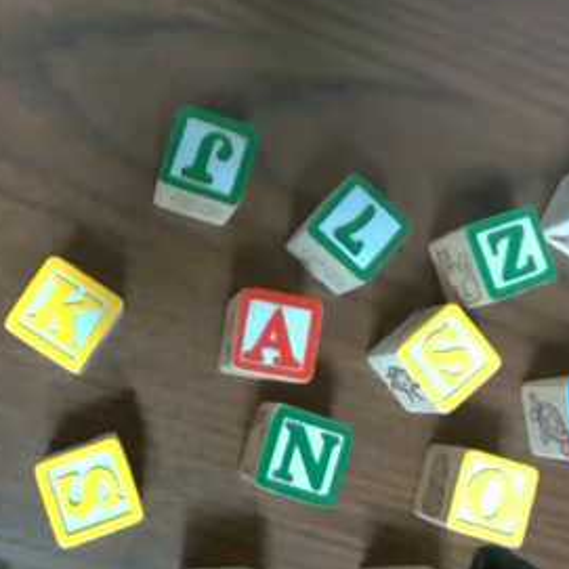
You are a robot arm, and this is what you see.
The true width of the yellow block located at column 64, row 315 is 1.2 inches.
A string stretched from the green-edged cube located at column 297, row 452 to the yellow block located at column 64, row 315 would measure 3.6 inches.
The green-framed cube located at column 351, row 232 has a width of 1.6 inches.
